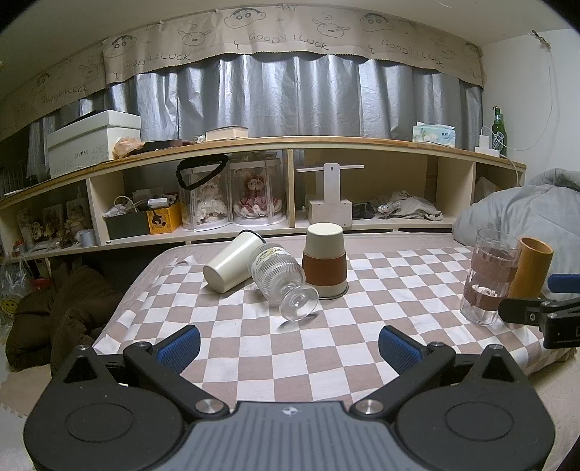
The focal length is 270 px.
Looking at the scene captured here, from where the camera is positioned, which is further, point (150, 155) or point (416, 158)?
point (416, 158)

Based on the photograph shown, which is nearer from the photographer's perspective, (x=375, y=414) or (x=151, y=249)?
(x=375, y=414)

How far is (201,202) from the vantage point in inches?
33.55

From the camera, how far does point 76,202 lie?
88.1 cm

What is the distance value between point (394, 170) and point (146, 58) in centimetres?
117.8

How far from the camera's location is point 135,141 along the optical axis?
0.714 meters

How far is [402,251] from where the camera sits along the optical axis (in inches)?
22.50

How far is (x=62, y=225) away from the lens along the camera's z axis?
0.919 metres

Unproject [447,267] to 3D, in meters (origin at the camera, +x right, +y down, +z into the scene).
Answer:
(0.324, 0.007, 0.488)

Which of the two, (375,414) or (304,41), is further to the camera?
(304,41)

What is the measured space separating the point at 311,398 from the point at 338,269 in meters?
0.213

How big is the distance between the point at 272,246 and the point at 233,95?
0.824 m

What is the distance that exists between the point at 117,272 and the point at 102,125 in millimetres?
543

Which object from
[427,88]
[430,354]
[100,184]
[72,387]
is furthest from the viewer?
[427,88]

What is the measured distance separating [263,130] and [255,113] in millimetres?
83

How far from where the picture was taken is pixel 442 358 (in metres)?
0.080

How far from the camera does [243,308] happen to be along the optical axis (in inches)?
16.01

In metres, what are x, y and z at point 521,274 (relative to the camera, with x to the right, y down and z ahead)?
(0.370, 0.016, 0.314)

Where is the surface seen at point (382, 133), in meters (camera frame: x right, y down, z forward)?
(0.400, -0.562, 1.016)

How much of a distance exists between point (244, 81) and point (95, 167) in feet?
2.111

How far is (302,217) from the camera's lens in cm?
92.4

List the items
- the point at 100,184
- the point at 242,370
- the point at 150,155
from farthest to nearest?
the point at 100,184 > the point at 150,155 > the point at 242,370

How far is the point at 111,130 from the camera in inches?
26.17
